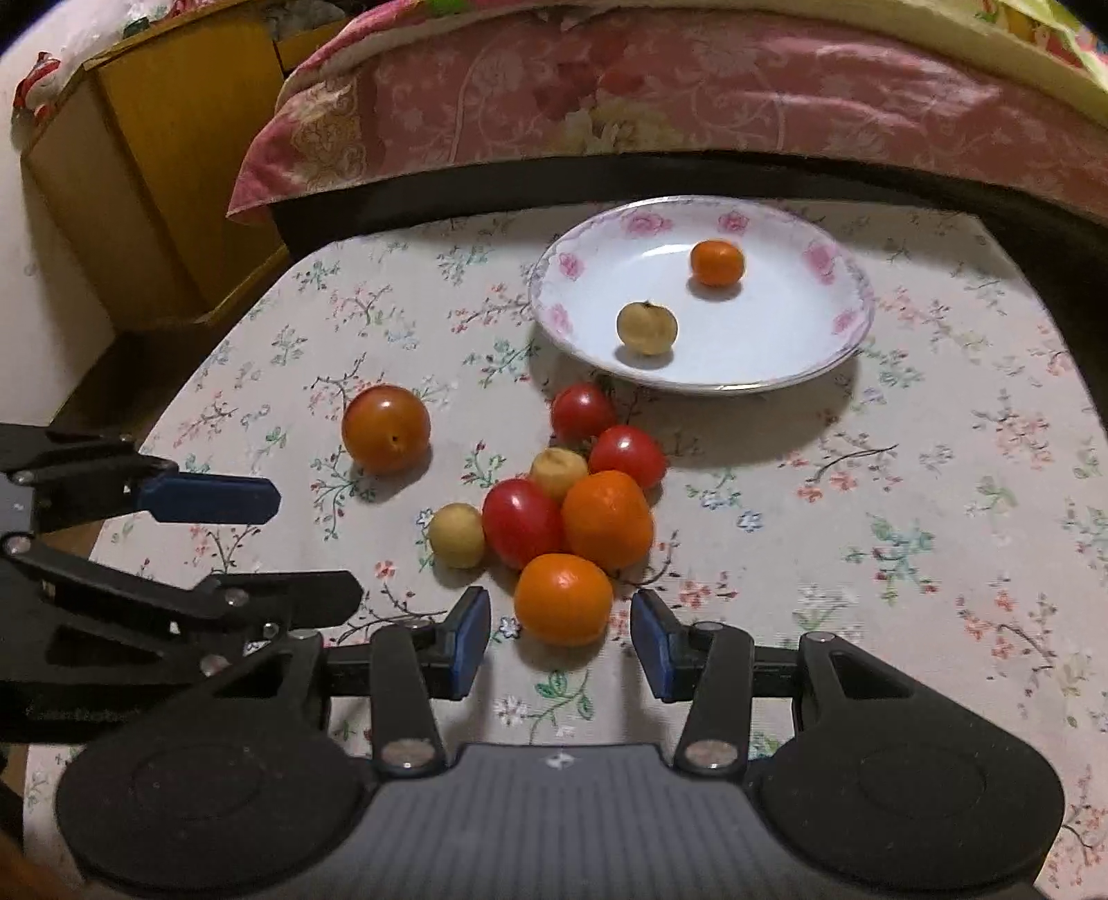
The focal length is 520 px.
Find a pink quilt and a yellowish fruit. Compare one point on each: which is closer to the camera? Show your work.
Pink quilt: pixel (517, 86), depth ~ 29.6 cm
Yellowish fruit: pixel (456, 536), depth ~ 19.3 cm
Comparison: 19.3 < 29.6
Answer: yellowish fruit
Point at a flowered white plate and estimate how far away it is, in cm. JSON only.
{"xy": [798, 313], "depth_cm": 25.3}
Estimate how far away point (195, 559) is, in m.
0.22
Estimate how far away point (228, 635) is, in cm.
10.0
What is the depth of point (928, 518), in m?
0.18
